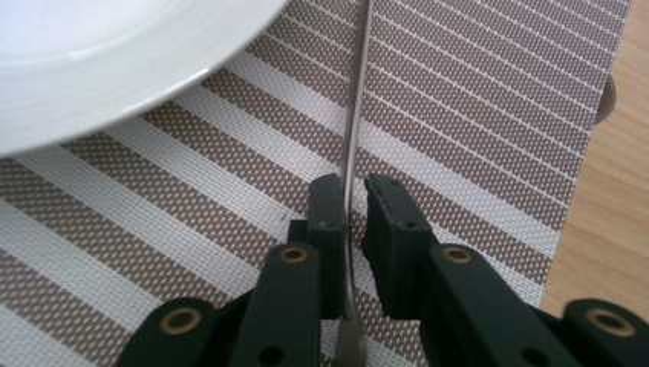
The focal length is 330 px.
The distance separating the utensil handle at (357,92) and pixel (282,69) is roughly 3.1 centimetres.
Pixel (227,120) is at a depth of 12.2 centimetres.
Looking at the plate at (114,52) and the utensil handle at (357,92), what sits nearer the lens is the plate.
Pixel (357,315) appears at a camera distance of 9.3 centimetres.
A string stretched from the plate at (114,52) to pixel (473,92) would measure 13.2 centimetres.
